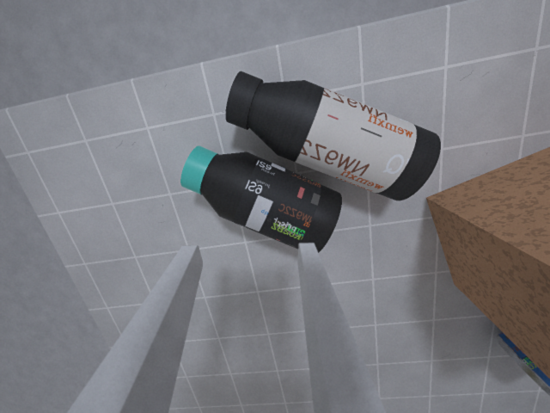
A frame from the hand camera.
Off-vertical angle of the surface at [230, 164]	36 deg
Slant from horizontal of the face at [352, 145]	2 deg
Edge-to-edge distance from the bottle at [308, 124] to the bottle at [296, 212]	6 millimetres
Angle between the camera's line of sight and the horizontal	70 deg
